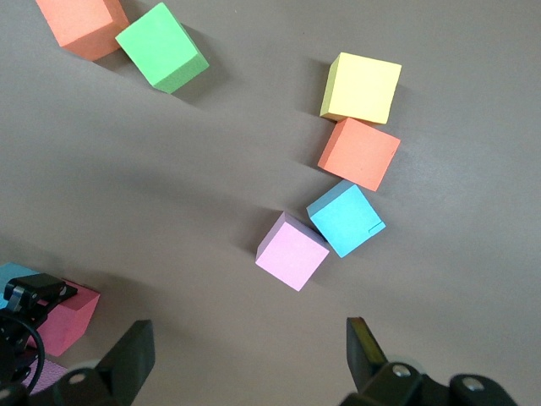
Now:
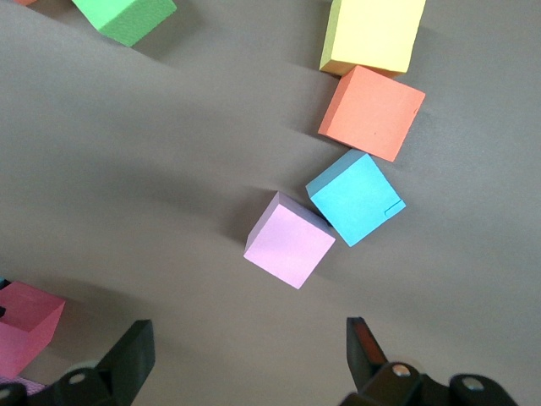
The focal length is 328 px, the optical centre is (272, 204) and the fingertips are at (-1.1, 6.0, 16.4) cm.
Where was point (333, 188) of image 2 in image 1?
[328, 210]
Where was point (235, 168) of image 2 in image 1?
[249, 191]
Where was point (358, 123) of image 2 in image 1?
[349, 161]
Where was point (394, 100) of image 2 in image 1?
[376, 144]
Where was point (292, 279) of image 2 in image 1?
[294, 283]
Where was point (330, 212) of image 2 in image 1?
[325, 230]
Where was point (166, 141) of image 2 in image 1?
[194, 167]
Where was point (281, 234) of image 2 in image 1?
[285, 246]
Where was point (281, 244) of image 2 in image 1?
[286, 254]
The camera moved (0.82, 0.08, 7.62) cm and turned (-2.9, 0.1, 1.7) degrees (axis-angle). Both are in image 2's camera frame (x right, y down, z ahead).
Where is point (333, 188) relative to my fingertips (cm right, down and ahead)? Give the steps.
Match in image 1: (328, 210)
Lens distortion: small
With the camera's turn undone = (328, 210) rotated by (2.9, -0.1, -1.7) degrees = (327, 192)
Disparity in x = 327 - 333 = -6 px, too small to triangulate
Depth ≈ 28.1 cm
Right of the camera = (x - centre x) * depth / focal length = (333 - 272) * 28.1 / 328 = 5.2 cm
Down from the camera = (y - centre y) * depth / focal length = (188 - 204) * 28.1 / 328 = -1.4 cm
Offset = (right, down, depth) - fingertips = (5.2, -1.4, 28.1) - (-1.1, 6.0, 16.4) = (6.3, -7.4, 11.7) cm
Between the fingers? no
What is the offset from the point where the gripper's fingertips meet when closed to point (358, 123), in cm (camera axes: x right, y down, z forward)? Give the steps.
Match in image 1: (349, 161)
Lens distortion: small
With the camera's turn undone = (349, 161) rotated by (2.9, -0.1, -1.7) degrees = (347, 142)
Disparity in y = 142 - 123 = 19 px
Pixels from centre = 142 - 204 = -62 px
Depth = (focal length * move down - pixels from centre * move ahead) / disparity = (328 * 0.08 - (-62) * 7.62) / 19 = (26.24 - (-472.44)) / 19 = 498.68 / 19 = 26.2 cm
Right of the camera = (x - centre x) * depth / focal length = (358 - 272) * 26.2 / 328 = 6.9 cm
Down from the camera = (y - centre y) * depth / focal length = (123 - 204) * 26.2 / 328 = -6.5 cm
Offset = (right, down, depth) - fingertips = (6.9, -6.5, 26.2) - (-1.1, 6.0, 16.4) = (8.0, -12.5, 9.8) cm
Between the fingers? no
